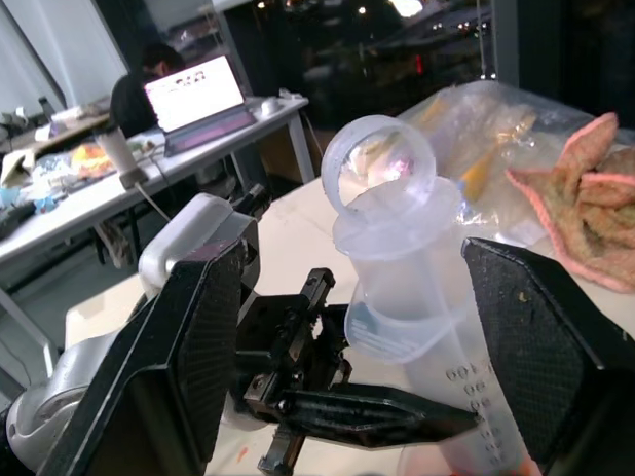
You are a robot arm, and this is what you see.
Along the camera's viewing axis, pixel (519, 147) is 56.0 centimetres out.
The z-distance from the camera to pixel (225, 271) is 8.4 centimetres.
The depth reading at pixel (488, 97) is 64.8 centimetres.
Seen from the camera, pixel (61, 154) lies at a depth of 148.1 centimetres.
